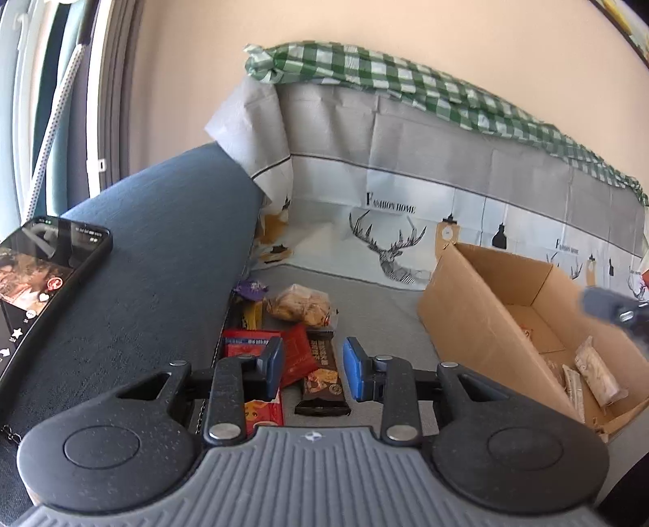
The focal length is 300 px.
How far do you reckon the yellow packet at (x=252, y=314) is from the blue cushion at (x=154, y=264)? Round it. Reply in plain English.
=> Looks like 0.19 meters.
Is the distance from the camera to the dark brown bar at (x=324, y=377) smaller than the distance from the camera to the yellow packet at (x=252, y=314)?
=> Yes.
Tell me the distance from the viewpoint to the red box at (x=247, y=340). Round it. Reply in plain English.
=> The red box at (x=247, y=340) sits about 0.33 meters away.
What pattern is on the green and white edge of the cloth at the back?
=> Checkered
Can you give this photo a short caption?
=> A gripper with two jaws reaches toward packaged snacks beside an open cardboard box.
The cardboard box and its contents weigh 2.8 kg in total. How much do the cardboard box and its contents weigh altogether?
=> The cardboard box and its contents weigh 2.8 kg altogether.
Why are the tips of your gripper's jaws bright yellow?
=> The tips of my gripper's jaws are blue, not yellow.
